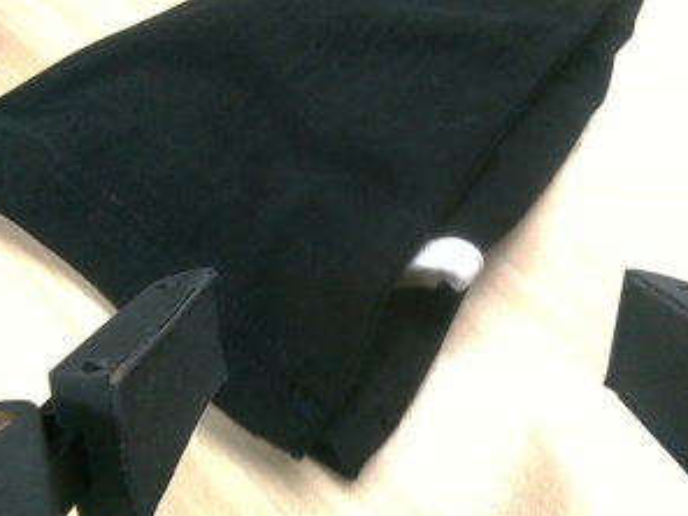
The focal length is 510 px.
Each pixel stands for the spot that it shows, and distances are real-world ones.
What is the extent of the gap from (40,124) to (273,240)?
106 millimetres

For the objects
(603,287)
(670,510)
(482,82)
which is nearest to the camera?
(670,510)

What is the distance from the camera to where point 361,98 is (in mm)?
176

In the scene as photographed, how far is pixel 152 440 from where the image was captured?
0.072 meters

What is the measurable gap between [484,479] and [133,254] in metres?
0.118

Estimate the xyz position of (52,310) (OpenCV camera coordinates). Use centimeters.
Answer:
(-9.0, 1.6, 15.9)

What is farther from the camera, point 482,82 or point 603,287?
point 482,82

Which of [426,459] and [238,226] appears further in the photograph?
[238,226]

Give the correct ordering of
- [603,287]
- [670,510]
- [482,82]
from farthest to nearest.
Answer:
[482,82], [603,287], [670,510]

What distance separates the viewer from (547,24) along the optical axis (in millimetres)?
191

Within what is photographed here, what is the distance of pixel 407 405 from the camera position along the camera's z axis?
133 millimetres

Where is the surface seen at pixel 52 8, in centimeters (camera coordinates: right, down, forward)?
(-14.1, -12.1, 25.0)

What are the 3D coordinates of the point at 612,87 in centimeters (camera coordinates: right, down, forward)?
(10.7, -6.8, 19.5)

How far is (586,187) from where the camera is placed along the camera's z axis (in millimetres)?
169

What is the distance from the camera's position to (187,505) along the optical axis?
125mm

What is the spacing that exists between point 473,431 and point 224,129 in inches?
4.97

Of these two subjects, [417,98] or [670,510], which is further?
[417,98]

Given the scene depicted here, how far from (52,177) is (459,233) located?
0.136 metres

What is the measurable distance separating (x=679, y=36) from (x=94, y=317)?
25.3cm

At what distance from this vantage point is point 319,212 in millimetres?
153

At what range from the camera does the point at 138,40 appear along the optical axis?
0.200 metres

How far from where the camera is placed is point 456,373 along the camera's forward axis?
0.452 feet
